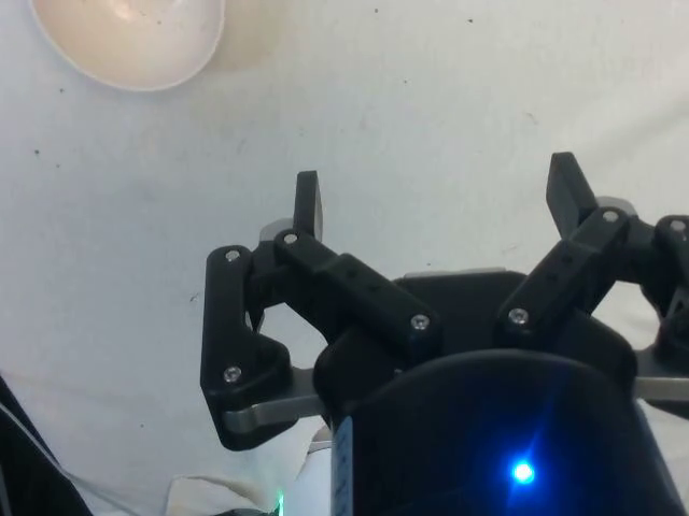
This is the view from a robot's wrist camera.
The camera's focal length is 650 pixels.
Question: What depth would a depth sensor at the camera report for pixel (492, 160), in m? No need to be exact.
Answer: 0.54

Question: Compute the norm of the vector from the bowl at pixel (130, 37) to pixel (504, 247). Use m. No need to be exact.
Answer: 0.36

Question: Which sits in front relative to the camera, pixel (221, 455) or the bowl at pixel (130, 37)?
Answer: bowl at pixel (130, 37)

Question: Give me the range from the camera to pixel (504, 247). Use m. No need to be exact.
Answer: 0.60

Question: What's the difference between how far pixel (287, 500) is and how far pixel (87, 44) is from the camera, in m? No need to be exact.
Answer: 0.36

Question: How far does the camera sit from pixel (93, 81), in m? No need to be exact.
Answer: 0.49

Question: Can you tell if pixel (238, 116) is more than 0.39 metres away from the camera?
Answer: Yep.

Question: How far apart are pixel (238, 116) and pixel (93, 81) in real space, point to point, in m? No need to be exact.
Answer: 0.11

